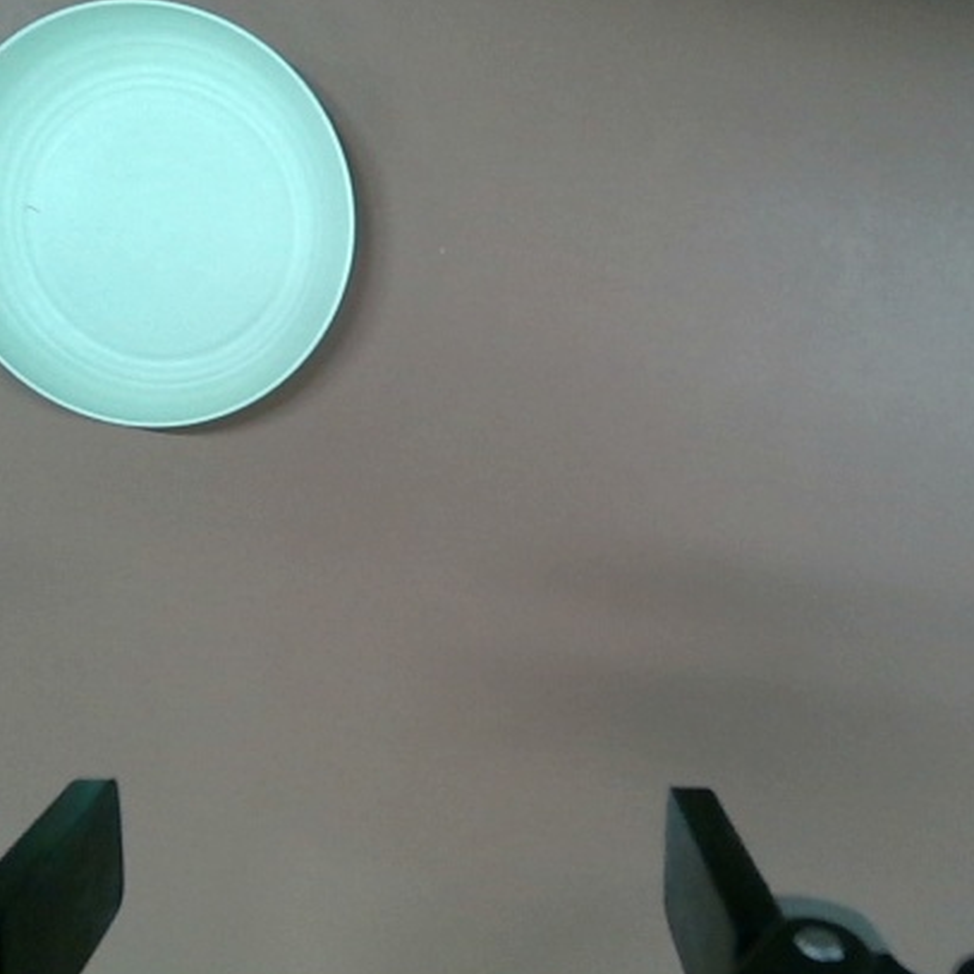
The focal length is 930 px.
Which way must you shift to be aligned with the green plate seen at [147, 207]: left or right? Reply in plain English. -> Going by the photo, left.
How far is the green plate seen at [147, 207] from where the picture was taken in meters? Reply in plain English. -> Roughly 0.523 m.
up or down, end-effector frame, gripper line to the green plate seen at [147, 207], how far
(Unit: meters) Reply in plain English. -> I'd say 0.165 m up.
